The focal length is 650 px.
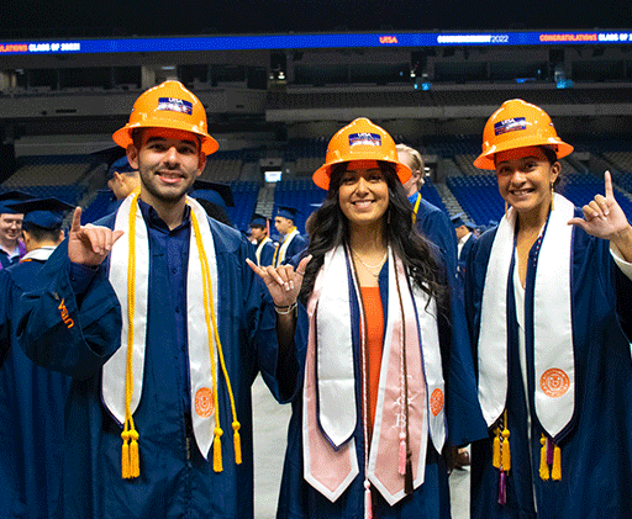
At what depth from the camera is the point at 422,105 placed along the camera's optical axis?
2330 centimetres

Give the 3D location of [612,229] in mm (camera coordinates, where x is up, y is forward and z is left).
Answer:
(92, 1969, -922)

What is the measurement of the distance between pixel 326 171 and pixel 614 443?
1375 millimetres

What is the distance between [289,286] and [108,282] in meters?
0.53

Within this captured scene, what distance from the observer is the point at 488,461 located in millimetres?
2269

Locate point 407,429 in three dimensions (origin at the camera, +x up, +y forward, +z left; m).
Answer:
(-0.56, 2.13, -0.30)

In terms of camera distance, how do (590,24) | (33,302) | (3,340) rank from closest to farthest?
(33,302), (3,340), (590,24)

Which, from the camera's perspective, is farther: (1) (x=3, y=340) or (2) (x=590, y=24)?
(2) (x=590, y=24)

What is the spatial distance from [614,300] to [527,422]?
0.50 m

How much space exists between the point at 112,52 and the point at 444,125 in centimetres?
1211

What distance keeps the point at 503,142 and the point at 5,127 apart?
25909 millimetres

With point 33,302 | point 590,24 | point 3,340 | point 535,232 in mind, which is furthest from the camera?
point 590,24

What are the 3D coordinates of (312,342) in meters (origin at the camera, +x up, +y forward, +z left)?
(-0.28, 2.20, 0.01)

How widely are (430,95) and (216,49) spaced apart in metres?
8.13

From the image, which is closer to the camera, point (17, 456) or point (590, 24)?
point (17, 456)

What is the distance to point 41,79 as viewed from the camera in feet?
79.7

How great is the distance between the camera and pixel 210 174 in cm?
2178

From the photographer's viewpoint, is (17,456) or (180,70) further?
(180,70)

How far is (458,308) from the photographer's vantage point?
2232 millimetres

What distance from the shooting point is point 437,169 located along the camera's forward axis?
22647mm

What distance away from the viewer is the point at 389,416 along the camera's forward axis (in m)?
2.14

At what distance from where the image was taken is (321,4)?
23.1 metres

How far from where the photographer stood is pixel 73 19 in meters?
23.4
